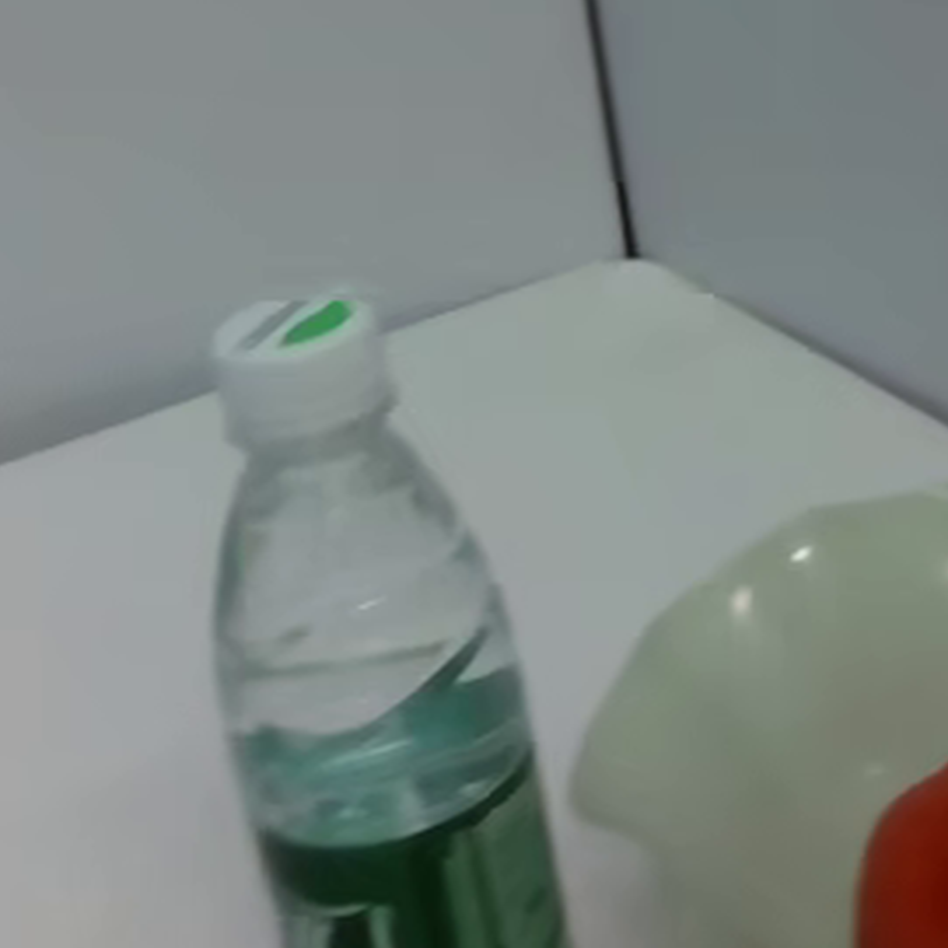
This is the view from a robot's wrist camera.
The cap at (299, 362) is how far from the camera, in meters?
0.38 m.
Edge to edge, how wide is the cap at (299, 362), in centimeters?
3 cm.
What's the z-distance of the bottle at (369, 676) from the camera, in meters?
0.40 m.
